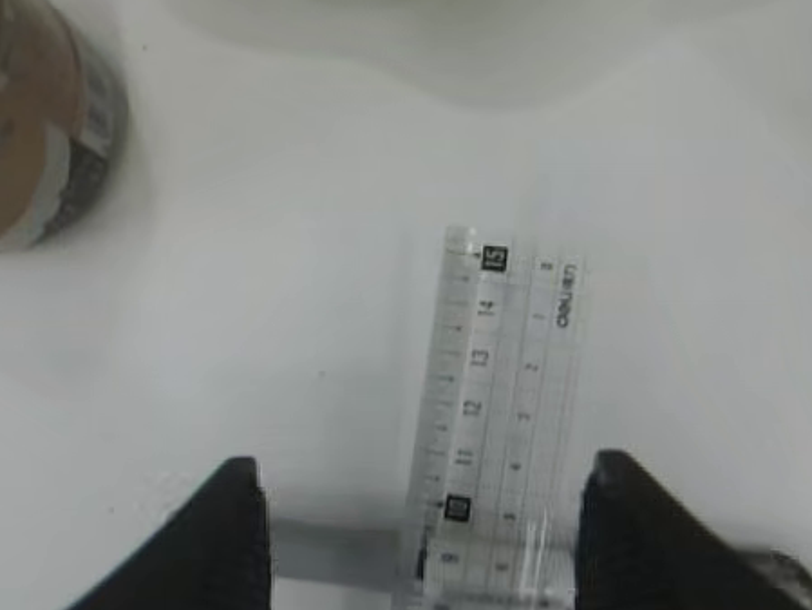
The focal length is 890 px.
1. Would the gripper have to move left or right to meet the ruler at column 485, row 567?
right
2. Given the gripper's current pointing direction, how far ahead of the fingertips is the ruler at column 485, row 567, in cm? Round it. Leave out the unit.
4
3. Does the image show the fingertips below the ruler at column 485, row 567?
no
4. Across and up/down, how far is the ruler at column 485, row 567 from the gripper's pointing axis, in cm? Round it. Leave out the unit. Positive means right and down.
(1, 5)
